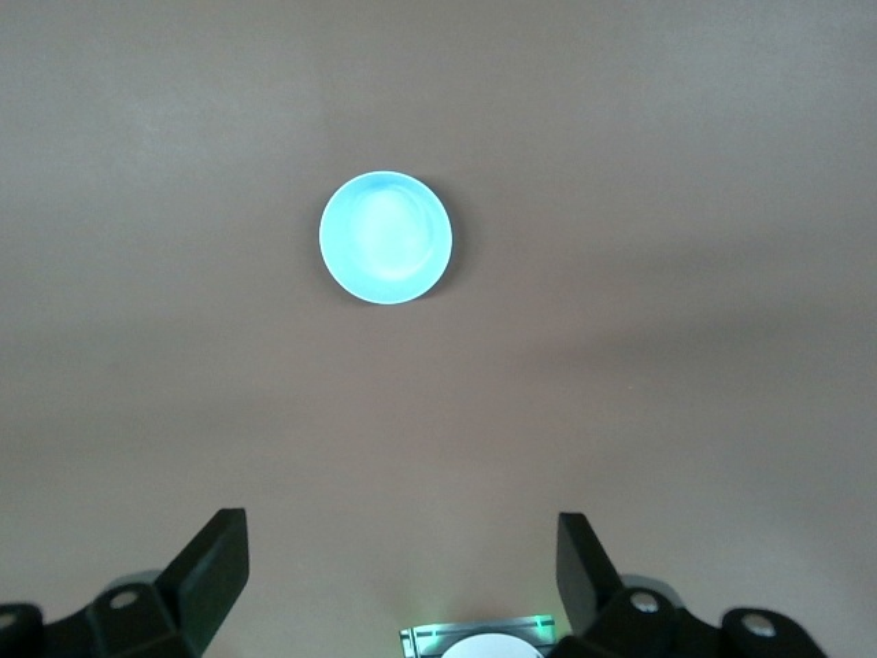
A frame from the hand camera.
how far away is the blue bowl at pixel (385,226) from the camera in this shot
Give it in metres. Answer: The camera is 0.517 m from the blue bowl at pixel (385,226).
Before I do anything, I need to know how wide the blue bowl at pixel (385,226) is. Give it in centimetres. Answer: About 12.1 cm across.
